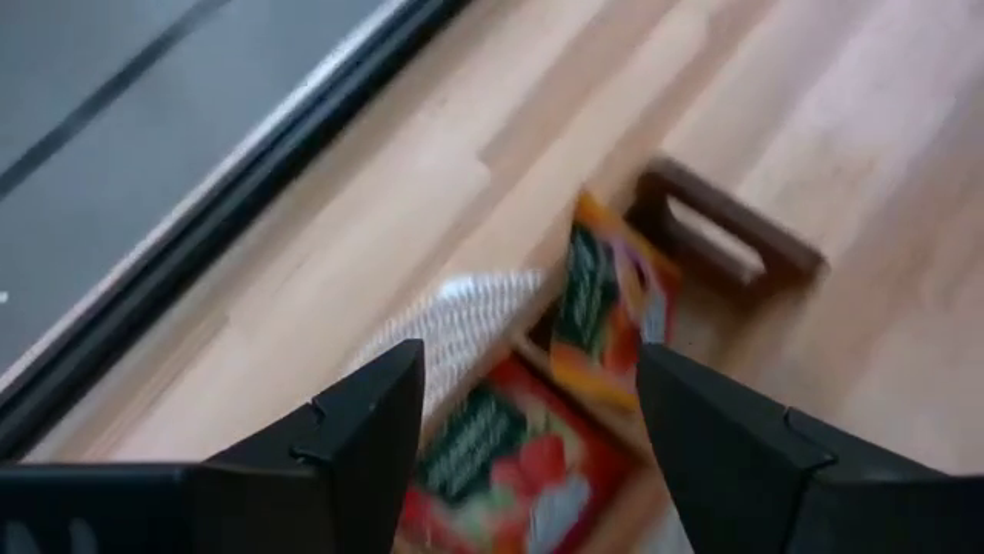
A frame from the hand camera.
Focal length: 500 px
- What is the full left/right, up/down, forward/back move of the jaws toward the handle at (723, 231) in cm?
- Right 6.8 cm, then up 1.3 cm, then forward 6.9 cm.
